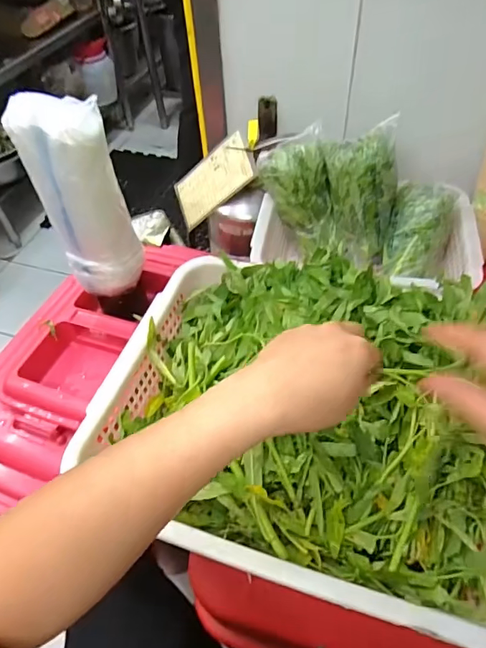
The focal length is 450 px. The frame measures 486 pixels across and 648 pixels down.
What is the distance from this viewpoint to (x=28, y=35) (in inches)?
63.09

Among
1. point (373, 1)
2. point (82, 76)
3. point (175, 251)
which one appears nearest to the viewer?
point (373, 1)

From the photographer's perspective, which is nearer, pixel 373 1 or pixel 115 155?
pixel 373 1

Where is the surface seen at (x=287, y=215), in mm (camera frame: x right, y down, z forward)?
(69, -168, 695)

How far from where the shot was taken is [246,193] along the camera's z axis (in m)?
0.810

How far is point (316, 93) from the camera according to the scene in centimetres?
73.0

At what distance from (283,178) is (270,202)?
0.055 metres

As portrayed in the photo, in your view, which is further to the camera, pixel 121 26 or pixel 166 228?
pixel 121 26

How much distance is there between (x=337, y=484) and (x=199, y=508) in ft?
0.440

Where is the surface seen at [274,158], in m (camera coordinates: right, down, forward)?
(0.048, -0.247, 0.669)

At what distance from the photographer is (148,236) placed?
1156mm

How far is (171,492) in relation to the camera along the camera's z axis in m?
0.254

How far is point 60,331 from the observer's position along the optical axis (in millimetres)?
630

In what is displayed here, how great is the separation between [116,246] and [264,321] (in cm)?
21.2

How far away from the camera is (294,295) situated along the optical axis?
51.9 cm

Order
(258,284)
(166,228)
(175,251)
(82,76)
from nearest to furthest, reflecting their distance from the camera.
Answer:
1. (258,284)
2. (175,251)
3. (166,228)
4. (82,76)

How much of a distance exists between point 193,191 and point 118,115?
5.164 ft

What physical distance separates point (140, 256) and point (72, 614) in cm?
45.8

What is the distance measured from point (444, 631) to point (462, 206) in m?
0.554

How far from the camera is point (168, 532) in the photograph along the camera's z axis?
0.378 metres

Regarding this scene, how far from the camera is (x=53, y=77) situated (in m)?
1.716

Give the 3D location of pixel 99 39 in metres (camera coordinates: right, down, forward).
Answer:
(-0.600, -1.190, 1.872)

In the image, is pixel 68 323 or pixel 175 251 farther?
pixel 175 251
